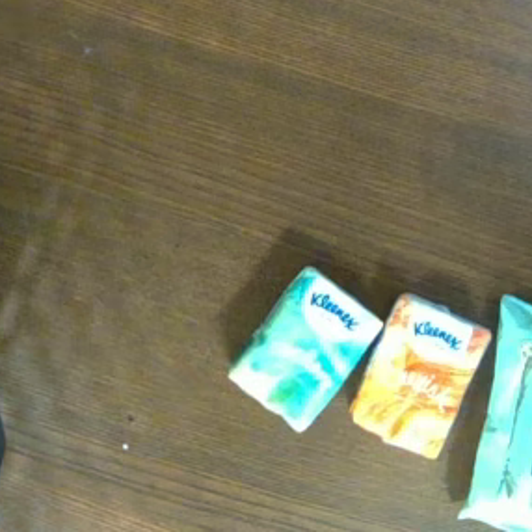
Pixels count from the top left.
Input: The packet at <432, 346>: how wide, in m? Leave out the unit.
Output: 0.053
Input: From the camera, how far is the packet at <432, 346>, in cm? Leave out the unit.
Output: 32.8
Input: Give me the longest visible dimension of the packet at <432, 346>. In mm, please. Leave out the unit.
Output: 76
